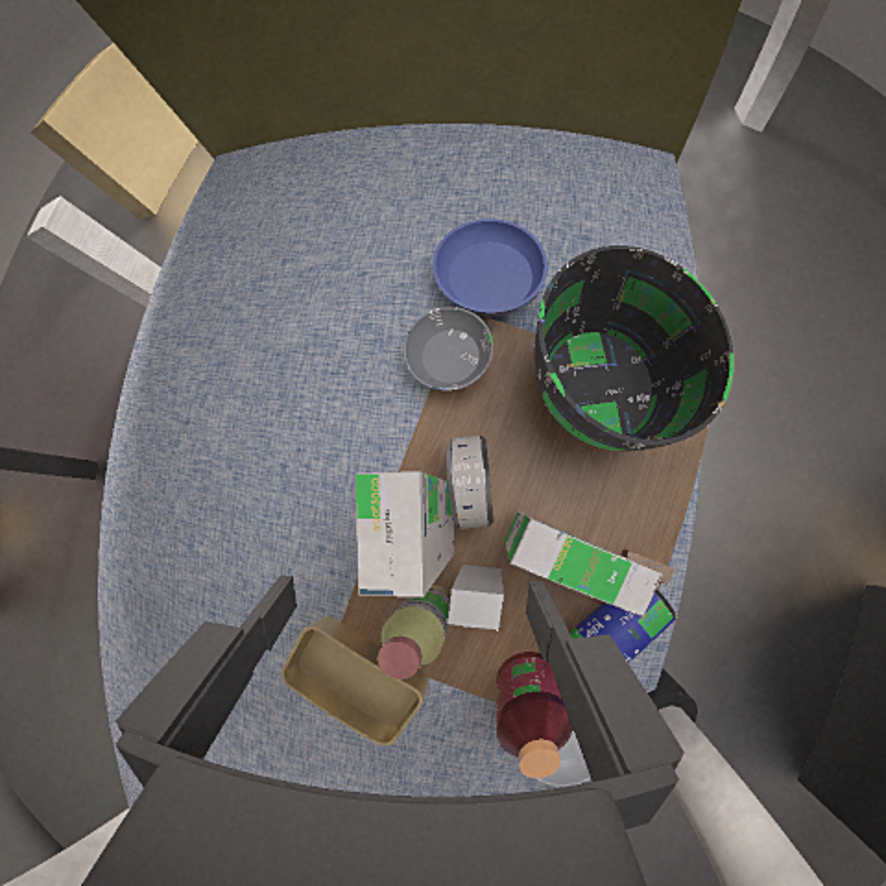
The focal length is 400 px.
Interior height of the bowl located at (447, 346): 26 millimetres
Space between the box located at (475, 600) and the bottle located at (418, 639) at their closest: 11 millimetres
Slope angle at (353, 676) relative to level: 0°
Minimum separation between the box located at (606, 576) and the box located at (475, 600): 28 millimetres
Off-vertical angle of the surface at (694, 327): 4°
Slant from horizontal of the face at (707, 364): 87°
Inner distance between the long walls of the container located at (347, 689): 84 millimetres
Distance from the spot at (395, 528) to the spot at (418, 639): 108 millimetres
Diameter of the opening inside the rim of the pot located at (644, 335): 160 millimetres
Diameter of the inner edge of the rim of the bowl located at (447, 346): 88 millimetres
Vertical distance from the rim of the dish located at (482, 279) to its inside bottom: 28 millimetres
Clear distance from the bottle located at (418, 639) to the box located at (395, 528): 34 millimetres
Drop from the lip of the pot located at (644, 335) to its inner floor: 136 millimetres
